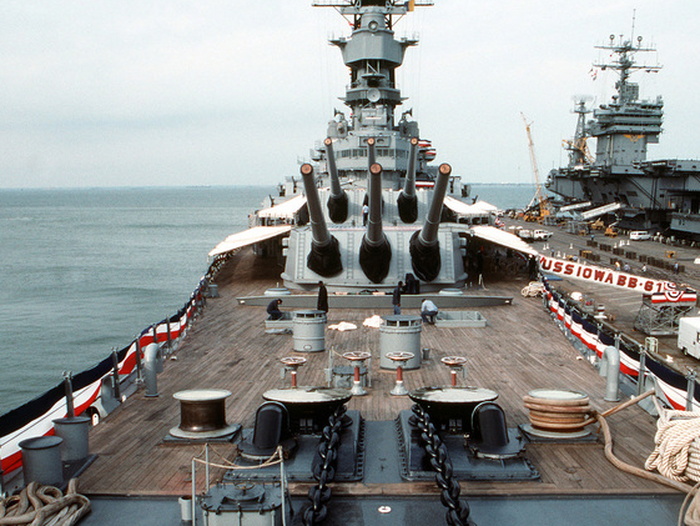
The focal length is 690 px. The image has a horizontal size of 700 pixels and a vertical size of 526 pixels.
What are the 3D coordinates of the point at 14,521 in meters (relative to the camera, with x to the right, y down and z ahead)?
(-2.41, 1.87, 5.05)

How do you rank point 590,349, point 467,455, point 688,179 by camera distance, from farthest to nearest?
point 688,179
point 590,349
point 467,455

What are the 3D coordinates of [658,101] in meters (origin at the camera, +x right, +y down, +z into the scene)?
(33.11, -17.18, 73.96)

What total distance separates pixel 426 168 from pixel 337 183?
16128 mm

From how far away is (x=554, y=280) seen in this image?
121 ft

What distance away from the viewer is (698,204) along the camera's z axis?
2194 inches

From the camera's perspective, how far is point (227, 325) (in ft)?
48.7

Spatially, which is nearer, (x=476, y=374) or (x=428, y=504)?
(x=428, y=504)

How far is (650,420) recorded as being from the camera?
7771 millimetres

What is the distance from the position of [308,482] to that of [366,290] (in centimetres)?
1062

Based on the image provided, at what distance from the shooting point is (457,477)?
19.2 feet

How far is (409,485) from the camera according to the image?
18.4ft

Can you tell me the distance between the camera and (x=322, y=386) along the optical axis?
9.62 m

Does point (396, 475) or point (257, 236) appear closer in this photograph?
point (396, 475)

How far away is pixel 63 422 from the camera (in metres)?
6.61

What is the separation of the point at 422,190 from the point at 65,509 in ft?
64.4

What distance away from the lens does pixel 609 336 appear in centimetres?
1042

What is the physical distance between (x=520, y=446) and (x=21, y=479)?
4.60 m

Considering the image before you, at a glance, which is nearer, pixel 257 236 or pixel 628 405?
pixel 628 405

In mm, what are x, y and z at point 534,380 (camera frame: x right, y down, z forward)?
(2739, 1736, 9996)

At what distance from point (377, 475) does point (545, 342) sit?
7.66 meters

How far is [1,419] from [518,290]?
15.8 meters

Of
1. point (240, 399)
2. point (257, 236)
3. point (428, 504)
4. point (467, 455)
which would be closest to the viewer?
point (428, 504)
